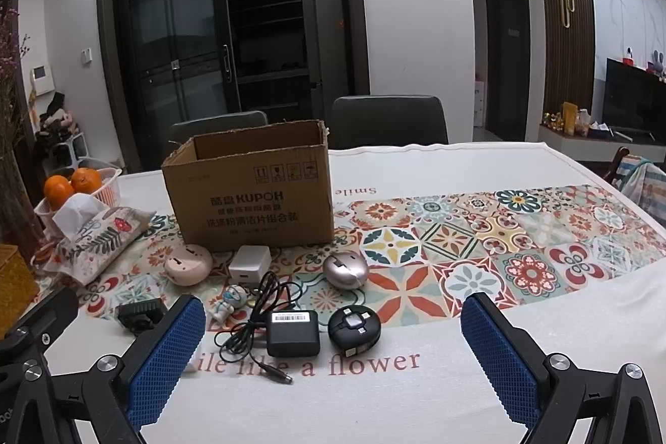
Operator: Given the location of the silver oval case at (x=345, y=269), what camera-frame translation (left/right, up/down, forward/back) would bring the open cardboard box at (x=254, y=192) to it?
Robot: 117 millimetres to the right; 91 millimetres down; 44 millimetres back
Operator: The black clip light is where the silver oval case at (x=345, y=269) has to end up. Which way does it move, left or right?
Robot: left
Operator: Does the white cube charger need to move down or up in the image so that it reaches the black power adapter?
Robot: down
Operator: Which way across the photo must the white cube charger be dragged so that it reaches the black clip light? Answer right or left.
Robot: left
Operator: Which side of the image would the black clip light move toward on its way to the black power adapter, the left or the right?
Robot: right
